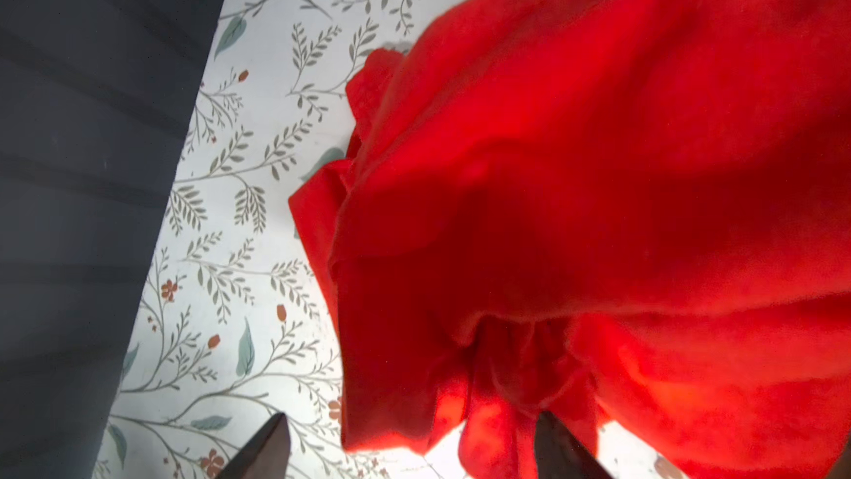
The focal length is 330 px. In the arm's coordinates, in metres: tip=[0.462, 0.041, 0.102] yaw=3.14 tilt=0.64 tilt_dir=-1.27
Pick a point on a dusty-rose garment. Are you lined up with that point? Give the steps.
Dusty-rose garment: pixel (672, 113)
Where the gripper would land, going straight down: (420, 409)
Offset right in the image ≈ 0.067 m
Offset up in the image ≈ 0.076 m
Image right, in the arm's axes = (cos(yaw), sin(yaw)) = (cos(3.14), sin(3.14)) = (-1.000, 0.002)
Image up, in the arm's axes = (-sin(yaw), cos(yaw)) = (-0.002, -1.000)
Move = offset right × image right + offset up × image up = 0.067 × (-1.000, 0.002) + 0.076 × (-0.002, -1.000) = (-0.067, -0.076) m
Target = tip + move = (0.462, 0.041) + (-0.067, -0.076) = (0.395, -0.035) m
Distance to move = √((-0.067)² + (-0.076)²) = 0.101 m
Lined up (within 0.02 m)? 0.101 ≥ 0.02, so no
